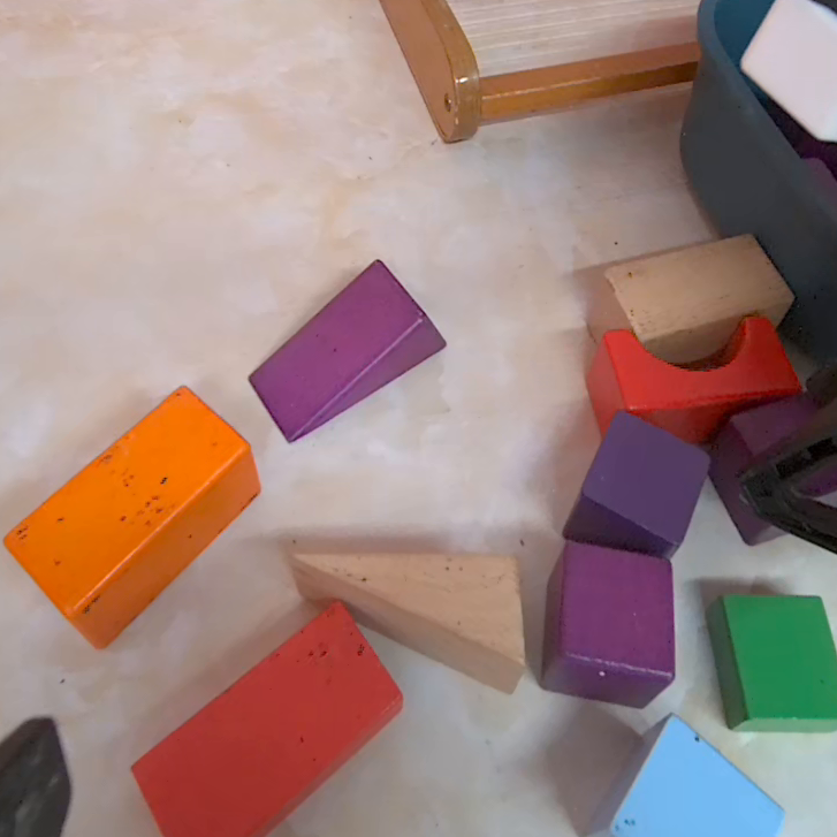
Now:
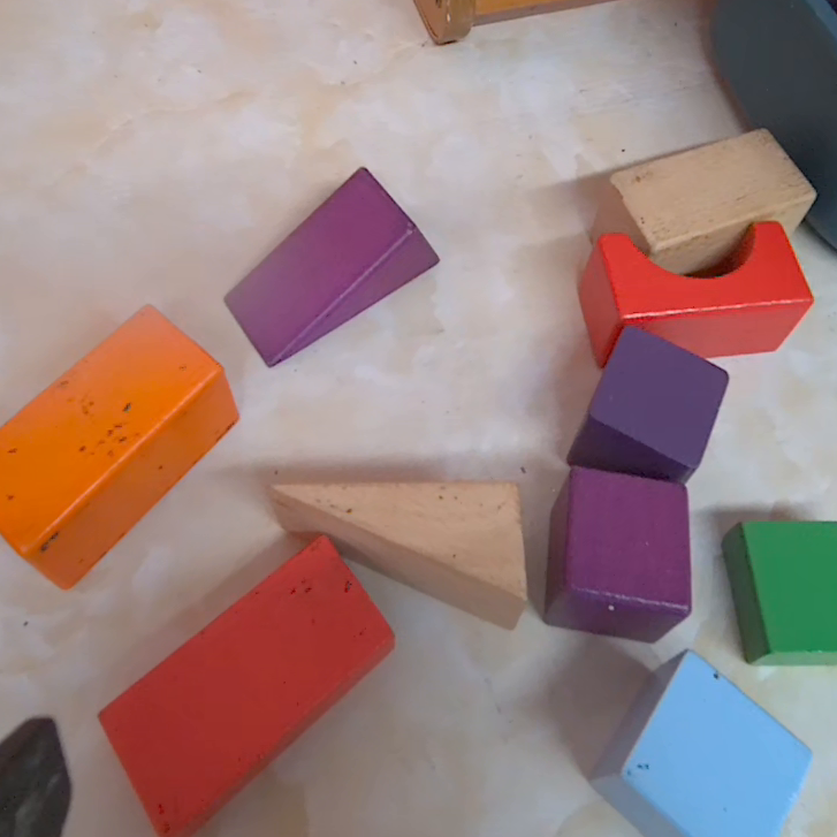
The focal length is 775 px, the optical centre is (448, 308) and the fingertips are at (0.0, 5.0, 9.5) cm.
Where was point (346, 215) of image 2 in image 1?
[362, 303]
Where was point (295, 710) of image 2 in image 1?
[312, 766]
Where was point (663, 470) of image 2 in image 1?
[650, 546]
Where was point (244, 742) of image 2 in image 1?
[263, 795]
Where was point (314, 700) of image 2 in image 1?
[330, 757]
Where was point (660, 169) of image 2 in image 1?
[650, 267]
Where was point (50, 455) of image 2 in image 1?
[93, 524]
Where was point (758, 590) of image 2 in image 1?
[737, 659]
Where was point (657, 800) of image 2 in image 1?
out of view
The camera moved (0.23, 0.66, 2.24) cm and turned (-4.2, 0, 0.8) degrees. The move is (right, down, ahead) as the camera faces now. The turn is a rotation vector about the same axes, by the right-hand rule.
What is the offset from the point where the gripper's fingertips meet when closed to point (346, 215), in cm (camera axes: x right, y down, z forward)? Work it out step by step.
In image 1: (362, 303)
Lens distortion: small, but non-square pixels can throw off triangulation
Depth ~ 23.6 cm
Right of the camera = (x - centre x) * depth / focal length = (346 - 448) * 23.6 / 775 = -3.1 cm
Down from the camera = (y - centre y) * depth / focal length = (215 - 308) * 23.6 / 775 = -2.8 cm
Offset = (right, down, depth) - fingertips = (-3.1, -2.8, 23.6) - (0.0, 5.0, 9.5) = (-3.1, -7.8, 14.1) cm
Between the fingers? no
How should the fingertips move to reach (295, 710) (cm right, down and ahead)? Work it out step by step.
In image 1: (312, 766)
Lens distortion: small
Without the rotation = (312, 766) rotated by (4.2, 0, -0.8) degrees = (323, 694)
Shift in x = 323 - 295 = 28 px
Pixels from centre = 323 - 448 = -125 px
Depth = (focal length * move right - pixels from centre * move ahead) / shift = (775 * 0.23 - (-125) * 2.24) / 28 = (178.25 - (-280)) / 28 = 458.25 / 28 = 16.4 cm
Right of the camera ~ -3.2 cm
Down from the camera ~ 8.0 cm
Offset = (right, down, depth) - fingertips = (-3.2, 8.0, 16.4) - (0.0, 5.0, 9.5) = (-3.2, 3.0, 6.9) cm
Between the fingers? no
